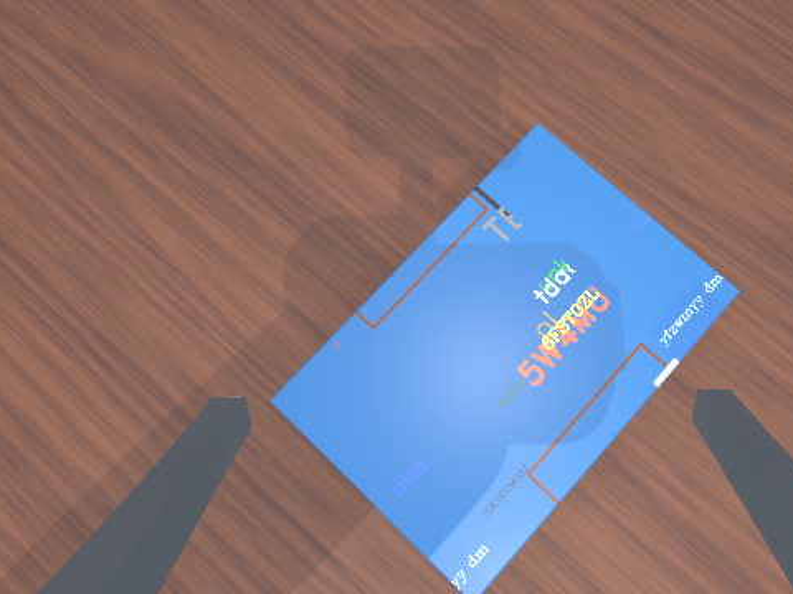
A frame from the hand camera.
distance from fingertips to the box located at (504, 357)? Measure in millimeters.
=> approx. 69 millimeters
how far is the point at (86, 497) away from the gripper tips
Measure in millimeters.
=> approx. 215 millimeters
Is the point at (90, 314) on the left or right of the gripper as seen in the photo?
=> left
